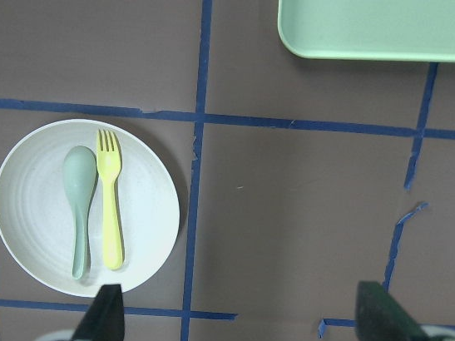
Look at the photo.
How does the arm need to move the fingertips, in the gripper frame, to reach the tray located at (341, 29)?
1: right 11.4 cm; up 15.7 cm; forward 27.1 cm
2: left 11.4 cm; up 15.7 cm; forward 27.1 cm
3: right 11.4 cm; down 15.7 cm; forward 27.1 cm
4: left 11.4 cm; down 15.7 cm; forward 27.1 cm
1
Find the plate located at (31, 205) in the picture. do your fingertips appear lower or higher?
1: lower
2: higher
1
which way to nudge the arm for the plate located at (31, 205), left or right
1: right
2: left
2
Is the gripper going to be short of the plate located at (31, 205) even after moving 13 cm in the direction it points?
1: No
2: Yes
2
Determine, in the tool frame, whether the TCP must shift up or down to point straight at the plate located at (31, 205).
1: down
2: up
1
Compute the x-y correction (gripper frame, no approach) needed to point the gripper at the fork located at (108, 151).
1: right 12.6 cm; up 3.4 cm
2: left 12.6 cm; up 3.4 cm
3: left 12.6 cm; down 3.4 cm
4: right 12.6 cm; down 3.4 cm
2
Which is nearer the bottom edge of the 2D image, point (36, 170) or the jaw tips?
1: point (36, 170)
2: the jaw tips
2
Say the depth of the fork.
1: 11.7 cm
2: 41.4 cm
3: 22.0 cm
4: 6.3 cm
2
